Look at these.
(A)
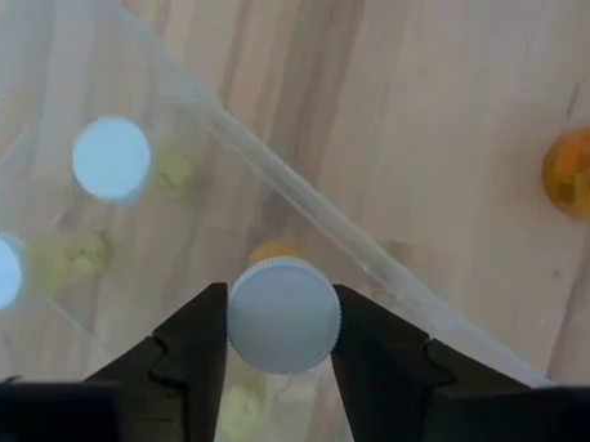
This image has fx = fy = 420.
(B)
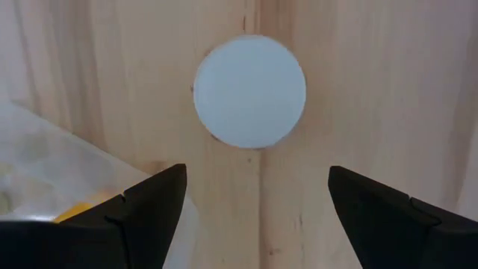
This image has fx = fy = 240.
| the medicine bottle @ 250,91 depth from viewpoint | 0.097 m |
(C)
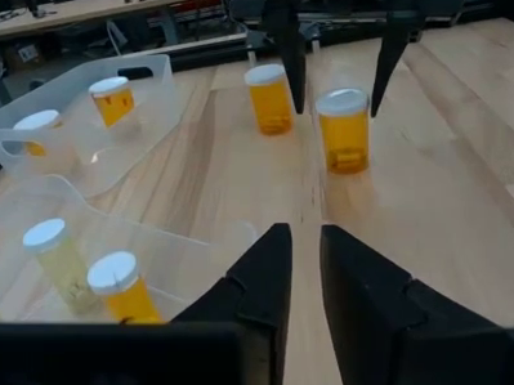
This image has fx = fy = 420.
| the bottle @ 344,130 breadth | 0.040 m |
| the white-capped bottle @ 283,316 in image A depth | 0.100 m |
